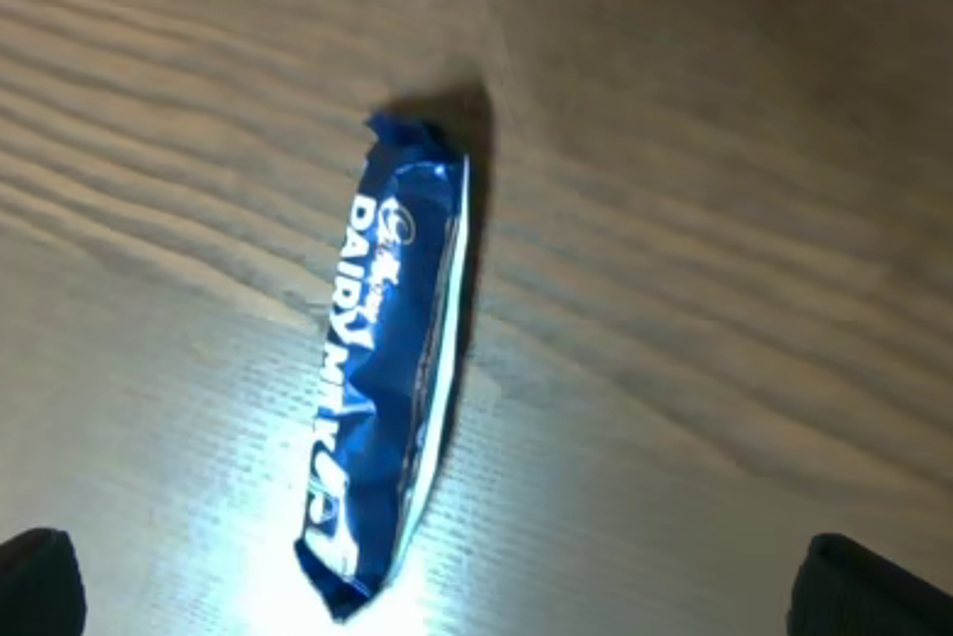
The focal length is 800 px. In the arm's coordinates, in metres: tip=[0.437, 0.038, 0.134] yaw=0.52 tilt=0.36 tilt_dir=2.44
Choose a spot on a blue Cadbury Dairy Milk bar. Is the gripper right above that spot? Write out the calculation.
Blue Cadbury Dairy Milk bar: at (387, 368)
Spot straight below the gripper: (487, 349)
Gap right in the picture: about -0.027 m
Gap up in the picture: about -0.002 m
Picture right, in the arm's axes = (cos(yaw), sin(yaw)) = (cos(0.52), sin(0.52)) = (0.868, 0.497)
Picture up, in the arm's axes = (-sin(yaw), cos(yaw)) = (-0.497, 0.868)
Move = gap right * picture right + gap up * picture up = -0.027 * (0.868, 0.497) + (-0.002) * (-0.497, 0.868) = (-0.022, -0.015) m
Goal = tip + move = (0.437, 0.038) + (-0.022, -0.015) = (0.415, 0.023) m
Distance to move = sqrt((-0.022)^2 + (-0.015)^2) = 0.027 m
Lined up (within 0.02 m)? 0.027 >= 0.02, so no
